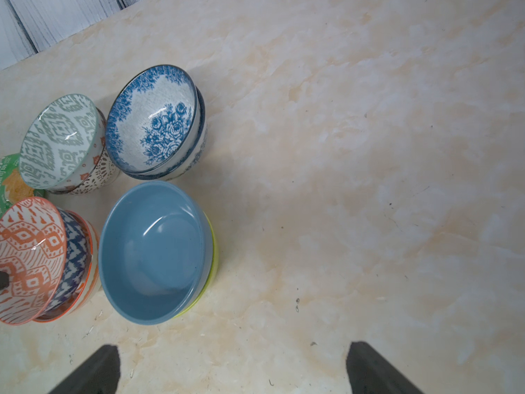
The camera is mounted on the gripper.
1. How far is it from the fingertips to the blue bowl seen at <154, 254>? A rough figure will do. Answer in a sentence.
Measured from the fingertips, the blue bowl seen at <154, 254> is 17 cm away.
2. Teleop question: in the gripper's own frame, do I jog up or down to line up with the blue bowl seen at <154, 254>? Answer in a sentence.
For pointing at the blue bowl seen at <154, 254>, the required vertical shift in the gripper's own frame is down.
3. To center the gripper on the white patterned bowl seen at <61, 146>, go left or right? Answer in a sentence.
The white patterned bowl seen at <61, 146> is positioned to the gripper's left.
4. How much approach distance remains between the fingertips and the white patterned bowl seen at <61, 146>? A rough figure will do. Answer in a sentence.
Only counting the approach direction, the white patterned bowl seen at <61, 146> is forward of the fingertip plane by 24 cm.
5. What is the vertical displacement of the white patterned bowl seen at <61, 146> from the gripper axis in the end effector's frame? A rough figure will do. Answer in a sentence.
In the end effector frame, the vertical misalignment between the approach axis and the white patterned bowl seen at <61, 146> is 2 cm up.
